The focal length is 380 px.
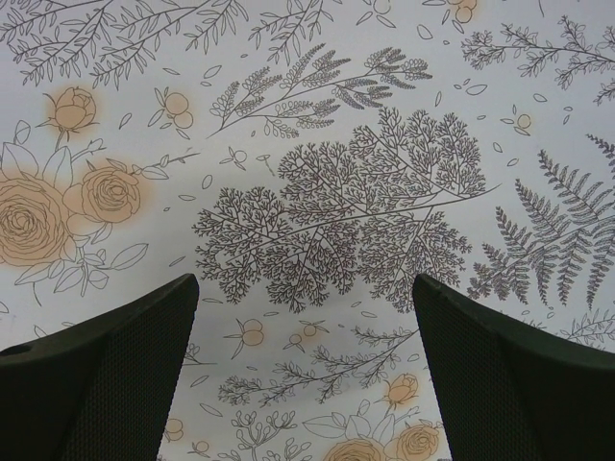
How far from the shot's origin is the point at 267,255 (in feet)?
0.626

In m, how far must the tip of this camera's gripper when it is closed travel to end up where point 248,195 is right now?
0.058

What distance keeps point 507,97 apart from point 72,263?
0.231 metres

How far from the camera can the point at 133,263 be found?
0.598 ft

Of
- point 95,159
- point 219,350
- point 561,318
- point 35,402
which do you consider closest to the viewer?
point 35,402

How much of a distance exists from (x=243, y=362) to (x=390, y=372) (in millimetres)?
83

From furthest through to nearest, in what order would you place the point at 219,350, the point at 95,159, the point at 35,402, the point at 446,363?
the point at 219,350 > the point at 95,159 > the point at 446,363 > the point at 35,402

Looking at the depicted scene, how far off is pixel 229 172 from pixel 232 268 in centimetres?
4.8

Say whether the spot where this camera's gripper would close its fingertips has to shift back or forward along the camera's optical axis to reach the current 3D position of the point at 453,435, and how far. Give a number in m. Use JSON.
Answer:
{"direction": "back", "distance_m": 0.041}

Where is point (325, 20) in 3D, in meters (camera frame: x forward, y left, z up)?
(0.173, -0.008, 0.099)

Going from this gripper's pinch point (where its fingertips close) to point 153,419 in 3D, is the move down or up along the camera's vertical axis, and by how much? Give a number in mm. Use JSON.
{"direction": "down", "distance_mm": 34}

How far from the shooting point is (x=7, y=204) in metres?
0.170

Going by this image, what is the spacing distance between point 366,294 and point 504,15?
0.156 meters

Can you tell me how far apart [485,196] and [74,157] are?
8.03 inches

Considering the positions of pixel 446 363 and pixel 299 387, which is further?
pixel 299 387

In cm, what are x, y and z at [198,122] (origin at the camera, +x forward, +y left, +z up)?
(17.4, 5.1, 5.2)

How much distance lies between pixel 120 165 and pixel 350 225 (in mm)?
113

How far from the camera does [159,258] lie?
7.23 inches

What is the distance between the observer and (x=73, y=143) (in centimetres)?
16.9

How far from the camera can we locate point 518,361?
0.074m

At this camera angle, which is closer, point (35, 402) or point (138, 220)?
point (35, 402)

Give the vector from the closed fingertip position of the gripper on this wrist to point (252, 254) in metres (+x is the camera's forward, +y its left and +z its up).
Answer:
(0.040, 0.026, 0.009)

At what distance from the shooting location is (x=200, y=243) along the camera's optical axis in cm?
18.5

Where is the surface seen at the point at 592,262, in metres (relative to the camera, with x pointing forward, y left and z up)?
(0.218, -0.166, -0.016)

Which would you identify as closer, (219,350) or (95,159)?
(95,159)

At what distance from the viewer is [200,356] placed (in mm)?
196

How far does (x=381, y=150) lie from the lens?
0.189m
